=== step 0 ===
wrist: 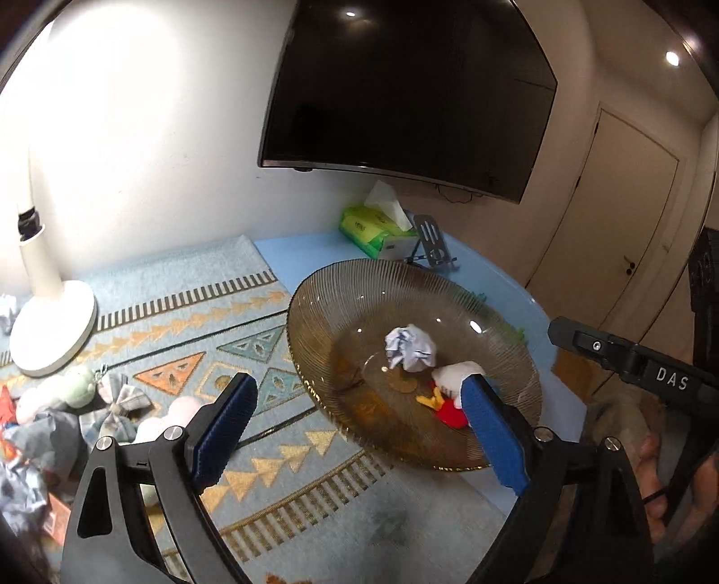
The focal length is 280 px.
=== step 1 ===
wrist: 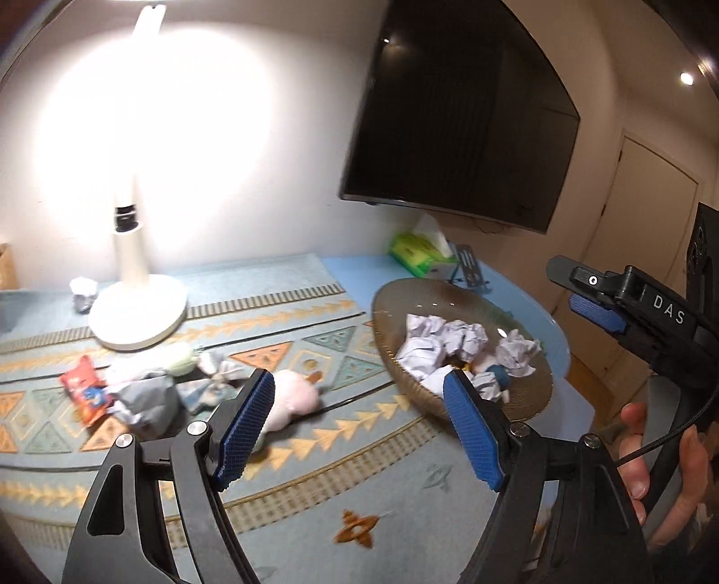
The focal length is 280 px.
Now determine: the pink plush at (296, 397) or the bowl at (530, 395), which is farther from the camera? the bowl
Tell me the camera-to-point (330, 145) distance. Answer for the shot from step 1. about 41 centimetres
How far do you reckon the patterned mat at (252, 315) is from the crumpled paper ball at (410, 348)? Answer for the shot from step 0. about 18 centimetres
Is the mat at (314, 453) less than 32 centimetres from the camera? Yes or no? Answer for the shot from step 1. yes
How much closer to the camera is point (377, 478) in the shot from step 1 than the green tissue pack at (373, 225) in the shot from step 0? 26 centimetres
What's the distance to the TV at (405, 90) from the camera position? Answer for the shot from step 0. about 30 centimetres
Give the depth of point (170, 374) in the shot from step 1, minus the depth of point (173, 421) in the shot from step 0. 7 centimetres
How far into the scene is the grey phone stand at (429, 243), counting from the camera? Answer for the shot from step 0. about 42 centimetres
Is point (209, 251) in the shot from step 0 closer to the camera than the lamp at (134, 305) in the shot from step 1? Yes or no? no
